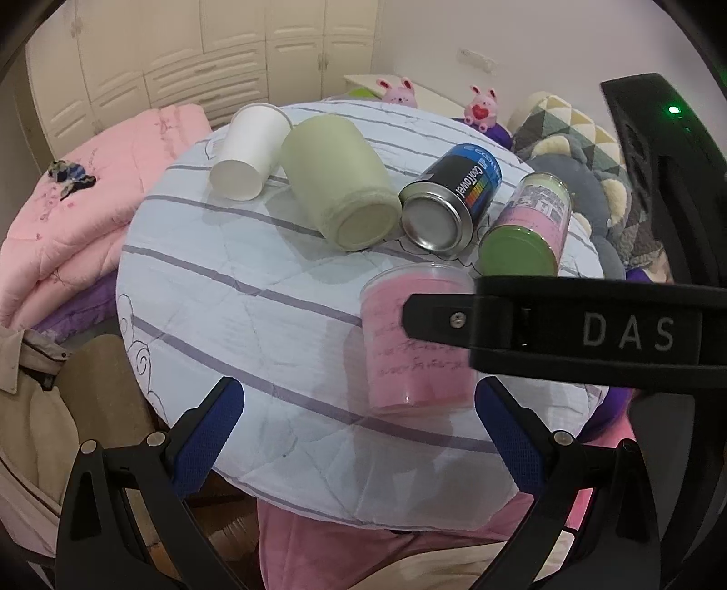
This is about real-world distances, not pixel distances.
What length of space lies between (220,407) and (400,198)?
179mm

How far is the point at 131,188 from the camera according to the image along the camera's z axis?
0.511 metres

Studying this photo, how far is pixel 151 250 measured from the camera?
19.8 centimetres

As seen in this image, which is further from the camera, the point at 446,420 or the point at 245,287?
the point at 245,287

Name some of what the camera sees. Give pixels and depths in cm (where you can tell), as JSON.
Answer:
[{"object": "folded pink quilt", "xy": [91, 213]}, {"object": "pink-green cup", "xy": [527, 226], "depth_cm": 16.1}, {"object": "white paper cup", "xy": [250, 150], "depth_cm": 20.3}, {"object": "blue-black can", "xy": [454, 199], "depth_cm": 17.3}, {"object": "pale green cup", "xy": [341, 181], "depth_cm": 17.5}, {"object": "round table", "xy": [218, 290], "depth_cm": 18.2}]

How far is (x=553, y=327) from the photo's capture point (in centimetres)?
4.9

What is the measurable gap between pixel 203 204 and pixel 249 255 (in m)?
0.093

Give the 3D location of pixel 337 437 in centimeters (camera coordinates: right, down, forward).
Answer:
(-1.1, 7.5, 13.8)

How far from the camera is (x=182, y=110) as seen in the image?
92.1cm

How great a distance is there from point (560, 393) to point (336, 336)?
0.542 ft

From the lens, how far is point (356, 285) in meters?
0.195

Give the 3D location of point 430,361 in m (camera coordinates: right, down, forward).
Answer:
(0.029, 0.025, 0.110)

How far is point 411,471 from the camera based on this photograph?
0.423 ft

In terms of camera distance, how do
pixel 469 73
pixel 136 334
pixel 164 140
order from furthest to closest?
pixel 469 73, pixel 164 140, pixel 136 334

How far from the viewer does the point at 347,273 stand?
20.0 centimetres

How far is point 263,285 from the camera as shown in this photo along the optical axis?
0.188m

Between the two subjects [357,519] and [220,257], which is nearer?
[357,519]

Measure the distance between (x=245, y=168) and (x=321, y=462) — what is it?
0.729ft
